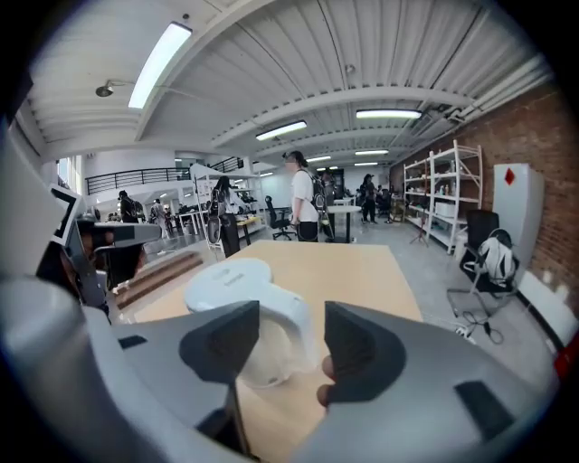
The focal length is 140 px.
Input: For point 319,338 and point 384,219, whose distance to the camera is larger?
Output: Point 384,219.
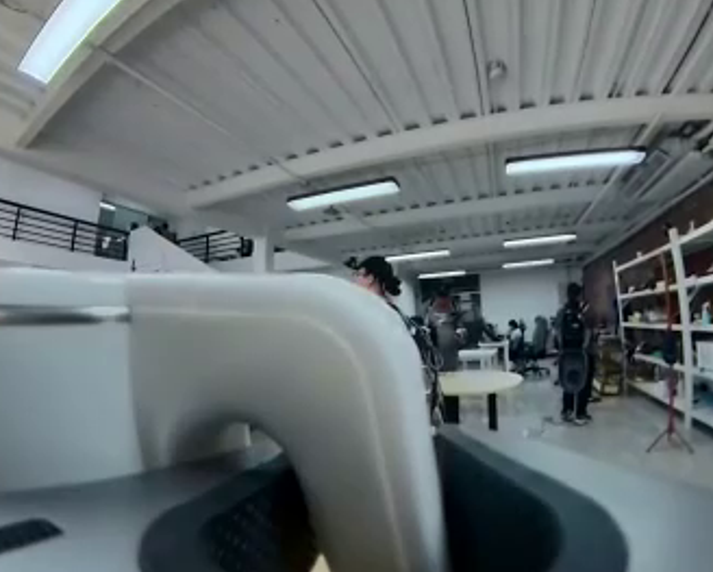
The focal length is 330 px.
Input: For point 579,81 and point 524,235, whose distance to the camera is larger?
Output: Point 524,235.
